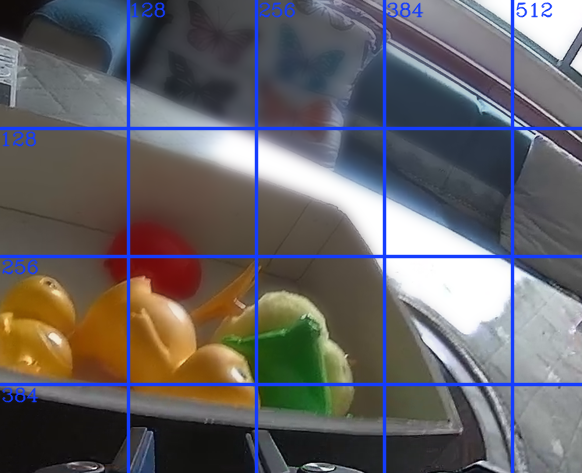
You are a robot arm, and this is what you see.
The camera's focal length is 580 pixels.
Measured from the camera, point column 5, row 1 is 1955 millimetres away.
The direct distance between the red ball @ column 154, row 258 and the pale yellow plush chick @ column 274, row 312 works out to 84 millimetres.
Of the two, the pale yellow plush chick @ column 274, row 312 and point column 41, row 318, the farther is the pale yellow plush chick @ column 274, row 312.
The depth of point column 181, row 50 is 1565 millimetres.
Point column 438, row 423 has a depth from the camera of 261 millimetres.
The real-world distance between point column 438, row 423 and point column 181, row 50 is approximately 1488 millimetres.
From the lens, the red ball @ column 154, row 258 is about 327 millimetres away.
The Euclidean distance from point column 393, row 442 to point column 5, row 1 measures 2303 millimetres.
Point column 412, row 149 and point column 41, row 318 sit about 1852 millimetres from each other.
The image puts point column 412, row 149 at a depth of 1978 millimetres.
